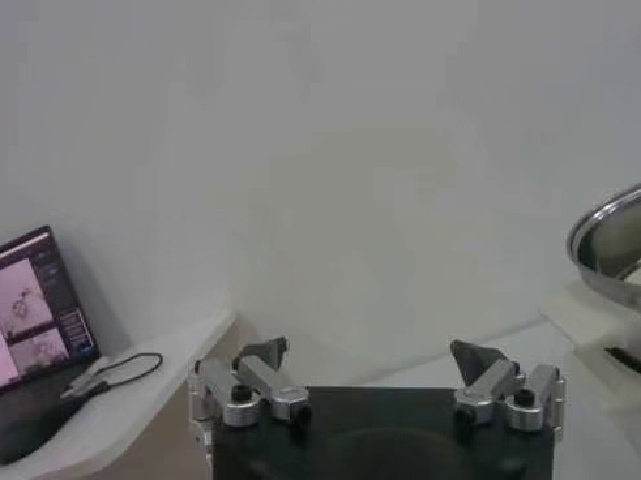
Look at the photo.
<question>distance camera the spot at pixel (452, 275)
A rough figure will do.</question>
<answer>672mm</answer>
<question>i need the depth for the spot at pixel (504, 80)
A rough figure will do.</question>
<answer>588mm</answer>
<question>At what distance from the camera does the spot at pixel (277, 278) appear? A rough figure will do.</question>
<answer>734mm</answer>
